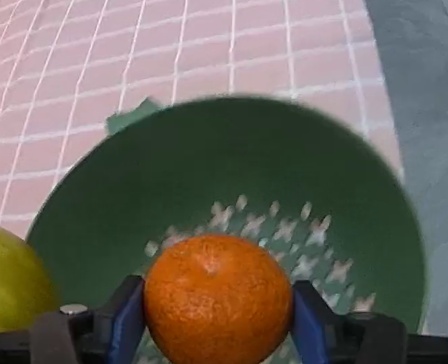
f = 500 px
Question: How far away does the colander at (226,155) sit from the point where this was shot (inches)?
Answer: 11.4 in

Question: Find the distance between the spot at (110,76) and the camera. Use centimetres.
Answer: 43.1 cm

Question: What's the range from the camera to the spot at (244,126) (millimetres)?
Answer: 271 mm

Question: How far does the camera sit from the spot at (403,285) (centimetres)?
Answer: 20.7 cm

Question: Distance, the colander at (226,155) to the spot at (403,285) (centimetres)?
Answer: 12.7 cm

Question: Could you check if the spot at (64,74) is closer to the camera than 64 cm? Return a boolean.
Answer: True

